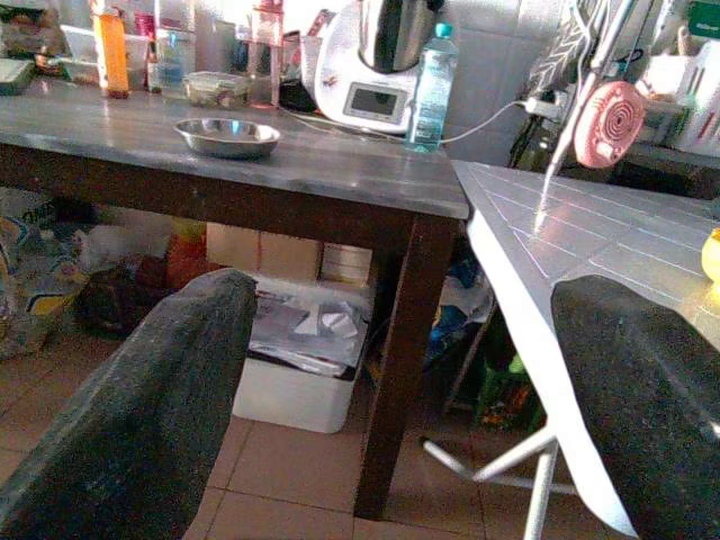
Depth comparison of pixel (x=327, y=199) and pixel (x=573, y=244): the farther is pixel (x=327, y=199).
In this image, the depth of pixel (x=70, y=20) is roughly 114.5 cm.
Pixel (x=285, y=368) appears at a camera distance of 101.9 cm.
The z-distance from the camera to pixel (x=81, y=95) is 90.0 cm.
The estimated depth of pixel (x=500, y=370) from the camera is 107.7 cm.
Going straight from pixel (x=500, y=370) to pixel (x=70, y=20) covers 136.9 cm.
